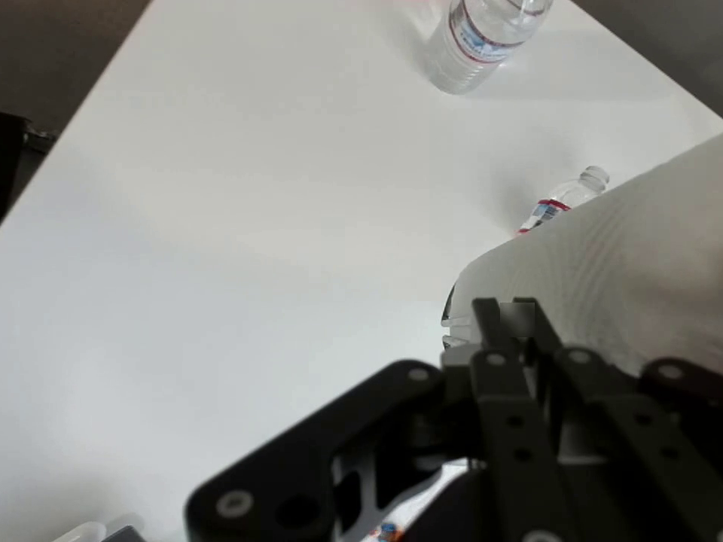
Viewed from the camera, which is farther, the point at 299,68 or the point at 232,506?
the point at 299,68

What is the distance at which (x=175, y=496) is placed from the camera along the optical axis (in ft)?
1.725

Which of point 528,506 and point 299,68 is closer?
point 528,506

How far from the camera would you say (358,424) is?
0.338ft

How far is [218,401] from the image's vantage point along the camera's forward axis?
0.527 m

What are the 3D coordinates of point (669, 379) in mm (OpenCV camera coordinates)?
(65, 23, 112)

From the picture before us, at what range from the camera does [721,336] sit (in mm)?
119

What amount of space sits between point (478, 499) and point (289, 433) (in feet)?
0.118

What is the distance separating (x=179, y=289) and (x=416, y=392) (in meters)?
0.444

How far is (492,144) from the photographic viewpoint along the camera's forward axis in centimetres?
55.4

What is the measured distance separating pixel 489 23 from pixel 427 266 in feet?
0.765

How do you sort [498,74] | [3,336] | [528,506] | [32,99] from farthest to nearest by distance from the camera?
1. [32,99]
2. [498,74]
3. [3,336]
4. [528,506]

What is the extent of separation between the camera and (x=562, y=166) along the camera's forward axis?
1.853ft

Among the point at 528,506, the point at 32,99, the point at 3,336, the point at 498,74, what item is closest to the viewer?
the point at 528,506

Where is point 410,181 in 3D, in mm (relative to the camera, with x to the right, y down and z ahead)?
(49, -89, 544)

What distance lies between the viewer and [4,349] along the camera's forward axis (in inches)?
19.78

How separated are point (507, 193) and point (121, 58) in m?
0.378

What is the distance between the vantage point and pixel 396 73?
0.538m

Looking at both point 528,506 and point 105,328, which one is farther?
point 105,328

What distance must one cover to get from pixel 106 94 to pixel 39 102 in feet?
2.861

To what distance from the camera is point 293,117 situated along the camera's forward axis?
52.7 centimetres

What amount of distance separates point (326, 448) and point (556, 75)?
55.9 centimetres

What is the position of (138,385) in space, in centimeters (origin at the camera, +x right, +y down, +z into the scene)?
(-20.0, 10.3, 51.8)
